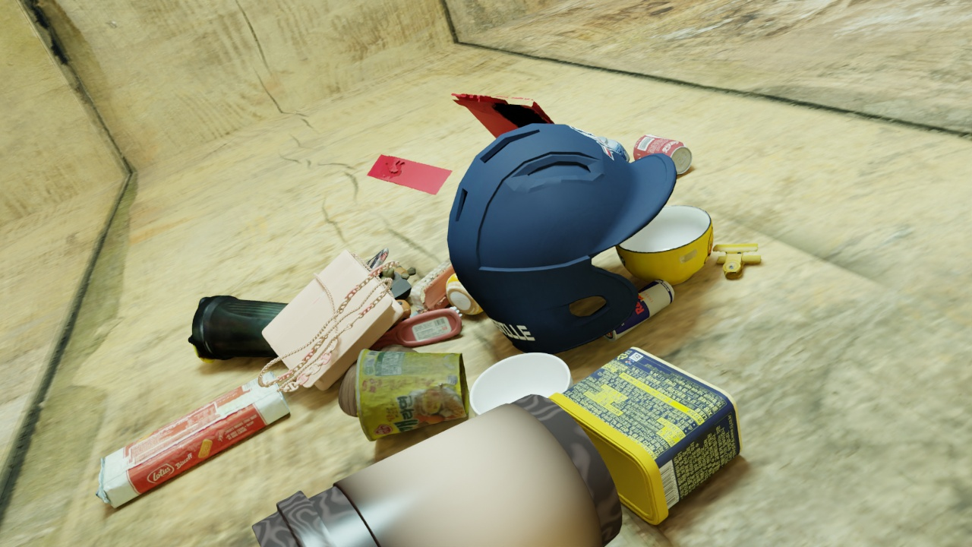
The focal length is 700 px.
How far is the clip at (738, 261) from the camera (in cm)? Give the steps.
Edges: (716, 261), (761, 261)
Actual size ≈ 5.3 cm
Apparent size = 761 - 716 = 45 px
Distance from the camera = focal length * actual size / apparent size = 700 * 5.3 / 45 = 82.4 cm
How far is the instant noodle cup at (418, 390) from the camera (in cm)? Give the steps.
Edges: (355, 395), (467, 395)
Actual size ≈ 12.0 cm
Apparent size = 467 - 355 = 112 px
Distance from the camera = focal length * actual size / apparent size = 700 * 12.0 / 112 = 75.0 cm
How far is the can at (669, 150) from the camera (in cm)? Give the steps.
Edges: (635, 143), (691, 162)
Actual size ≈ 9.6 cm
Apparent size = sqrt((691 - 635)^2 + (162 - 143)^2) = 59 px
Distance from the camera = focal length * actual size / apparent size = 700 * 9.6 / 59 = 113.9 cm
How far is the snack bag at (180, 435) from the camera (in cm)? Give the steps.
Edges: (95, 493), (281, 392)
Actual size ≈ 25.6 cm
Apparent size = sqrt((281 - 95)^2 + (493 - 392)^2) = 212 px
Distance from the camera = focal length * actual size / apparent size = 700 * 25.6 / 212 = 84.5 cm
